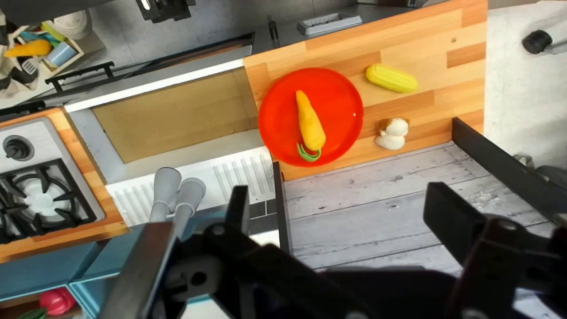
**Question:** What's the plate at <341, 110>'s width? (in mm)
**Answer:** 180 mm.

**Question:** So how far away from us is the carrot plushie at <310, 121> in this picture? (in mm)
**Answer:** 540 mm.

